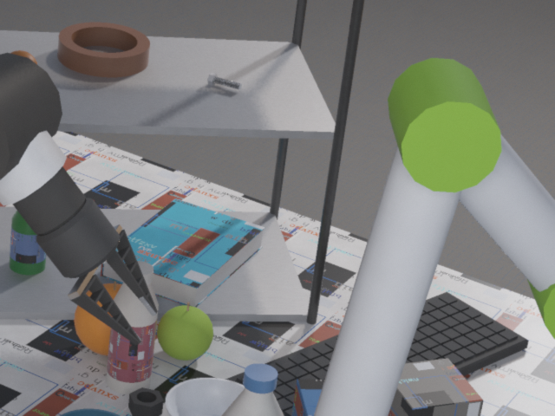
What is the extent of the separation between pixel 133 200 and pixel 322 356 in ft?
1.405

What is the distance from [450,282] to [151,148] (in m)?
1.747

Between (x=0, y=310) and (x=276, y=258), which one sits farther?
(x=276, y=258)

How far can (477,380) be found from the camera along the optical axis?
205.5 centimetres

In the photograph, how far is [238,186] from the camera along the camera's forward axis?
3805 millimetres

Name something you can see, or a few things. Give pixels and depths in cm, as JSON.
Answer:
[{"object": "nut", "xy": [146, 402], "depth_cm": 193.2}, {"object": "bottle", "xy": [127, 355], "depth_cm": 192.5}]

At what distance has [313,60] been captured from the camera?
14.636 ft

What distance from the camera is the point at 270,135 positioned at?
2003mm

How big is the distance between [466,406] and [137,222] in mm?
731

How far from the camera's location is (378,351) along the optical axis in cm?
136.7

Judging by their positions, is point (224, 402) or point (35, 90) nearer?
point (35, 90)

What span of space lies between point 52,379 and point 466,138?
0.808 meters

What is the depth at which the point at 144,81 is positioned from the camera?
2077 millimetres

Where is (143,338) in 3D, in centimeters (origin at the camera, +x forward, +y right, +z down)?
(191.9, -14.0, 13.6)

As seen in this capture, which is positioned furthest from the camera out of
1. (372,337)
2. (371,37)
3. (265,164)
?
(371,37)

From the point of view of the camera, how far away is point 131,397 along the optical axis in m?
1.913

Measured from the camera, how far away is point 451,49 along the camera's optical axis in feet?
15.189

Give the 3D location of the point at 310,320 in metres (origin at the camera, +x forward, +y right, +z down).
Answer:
(2.119, 0.038, 0.130)
